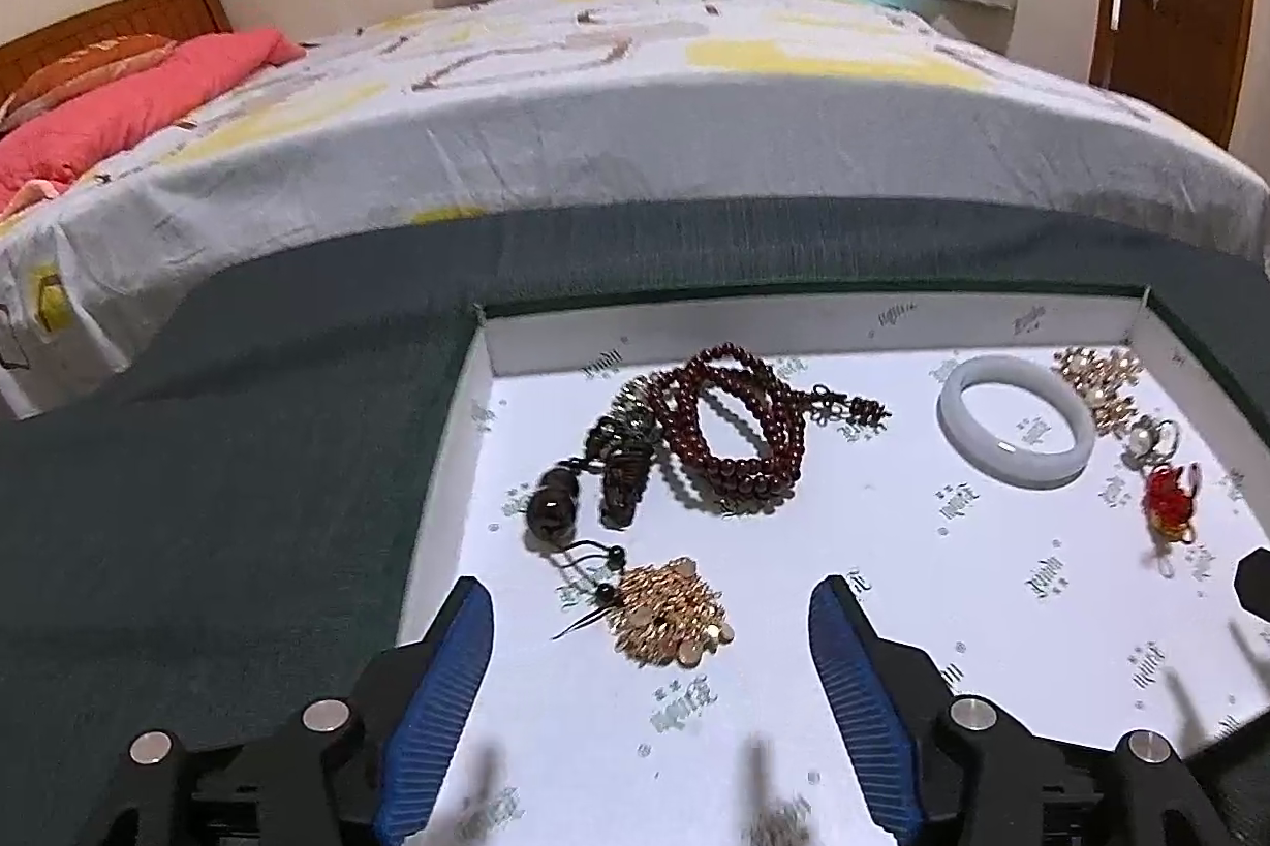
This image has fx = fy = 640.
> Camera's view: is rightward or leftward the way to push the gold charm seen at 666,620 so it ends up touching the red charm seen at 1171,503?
rightward
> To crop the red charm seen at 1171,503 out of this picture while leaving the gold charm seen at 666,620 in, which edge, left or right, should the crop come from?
right
